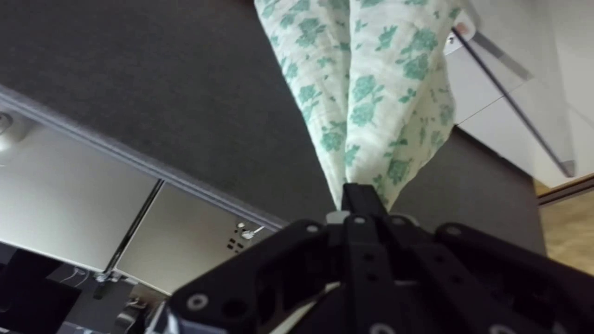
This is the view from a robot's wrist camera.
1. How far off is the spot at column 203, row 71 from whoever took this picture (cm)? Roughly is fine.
54 centimeters.
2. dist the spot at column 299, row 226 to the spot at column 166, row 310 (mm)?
53 millimeters.
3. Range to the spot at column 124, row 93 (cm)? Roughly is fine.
47 centimeters.
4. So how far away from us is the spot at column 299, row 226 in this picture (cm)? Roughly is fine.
12 centimeters.
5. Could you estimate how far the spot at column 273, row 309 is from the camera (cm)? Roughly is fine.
10 centimeters.
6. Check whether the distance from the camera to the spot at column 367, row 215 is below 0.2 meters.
Yep.
